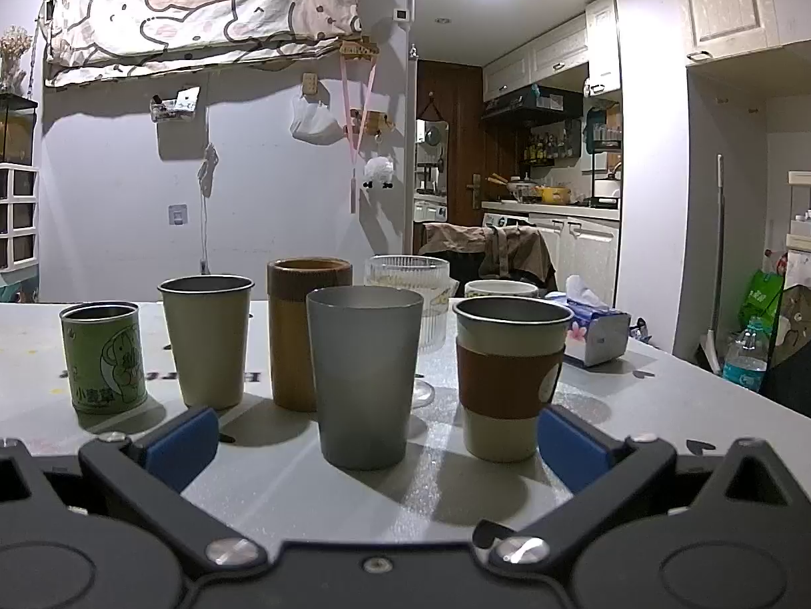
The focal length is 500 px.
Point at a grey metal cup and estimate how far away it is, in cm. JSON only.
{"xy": [362, 330], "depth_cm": 30.0}
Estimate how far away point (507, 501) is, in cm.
28.4
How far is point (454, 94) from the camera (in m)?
3.590
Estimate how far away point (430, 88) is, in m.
3.554
